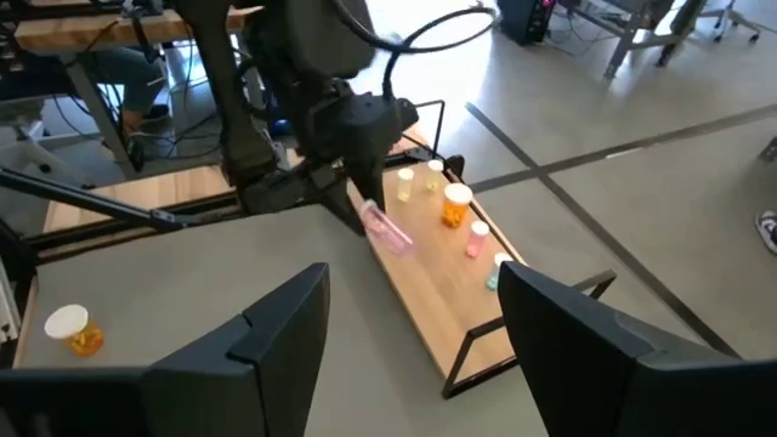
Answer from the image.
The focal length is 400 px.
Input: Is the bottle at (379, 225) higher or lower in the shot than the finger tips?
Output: higher
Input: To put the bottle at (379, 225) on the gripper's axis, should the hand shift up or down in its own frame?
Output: down
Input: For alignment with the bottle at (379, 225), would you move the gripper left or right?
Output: left
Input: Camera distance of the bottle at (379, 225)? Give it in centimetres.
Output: approx. 41.0 centimeters
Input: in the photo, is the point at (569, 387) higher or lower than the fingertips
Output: lower
